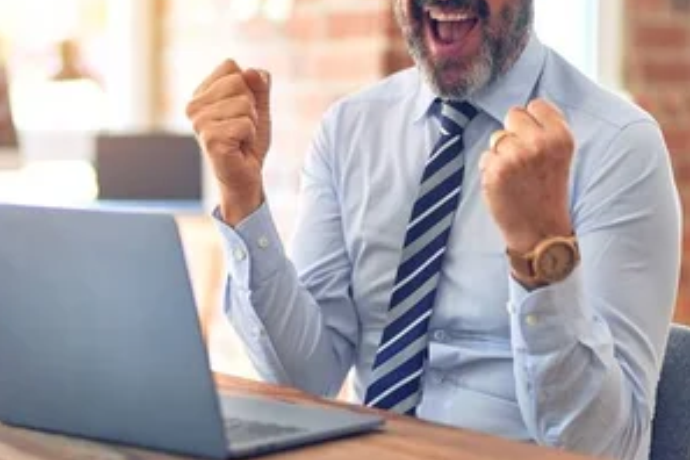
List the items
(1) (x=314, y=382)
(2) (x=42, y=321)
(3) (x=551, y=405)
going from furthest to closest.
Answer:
(1) (x=314, y=382) > (3) (x=551, y=405) > (2) (x=42, y=321)

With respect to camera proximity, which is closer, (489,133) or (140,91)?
(489,133)

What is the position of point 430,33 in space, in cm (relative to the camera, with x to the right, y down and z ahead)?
(10, -24, 203)

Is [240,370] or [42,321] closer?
[42,321]

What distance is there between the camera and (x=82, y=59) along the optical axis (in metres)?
4.72

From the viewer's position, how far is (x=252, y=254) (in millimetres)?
1902

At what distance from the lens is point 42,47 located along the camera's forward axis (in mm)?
4673

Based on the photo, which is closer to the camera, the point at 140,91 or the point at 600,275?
the point at 600,275

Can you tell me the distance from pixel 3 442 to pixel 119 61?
11.4ft

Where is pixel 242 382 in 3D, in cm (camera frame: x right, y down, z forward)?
(-10, 16, 170)

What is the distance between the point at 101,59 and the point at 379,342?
2884 mm

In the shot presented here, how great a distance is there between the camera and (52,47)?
4.68 m

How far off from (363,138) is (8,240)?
2.82 ft

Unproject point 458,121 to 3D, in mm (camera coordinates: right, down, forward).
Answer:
(139, -133, 2047)

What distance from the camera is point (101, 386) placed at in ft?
4.37

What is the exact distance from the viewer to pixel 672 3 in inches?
184

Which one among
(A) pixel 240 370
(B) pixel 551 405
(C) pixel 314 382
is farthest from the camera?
(A) pixel 240 370

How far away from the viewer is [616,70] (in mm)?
4574

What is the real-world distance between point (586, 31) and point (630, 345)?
9.59 feet

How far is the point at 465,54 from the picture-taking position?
202cm

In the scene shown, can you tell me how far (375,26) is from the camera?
3.79 meters

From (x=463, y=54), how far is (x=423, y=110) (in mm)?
123

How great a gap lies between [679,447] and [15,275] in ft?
2.73
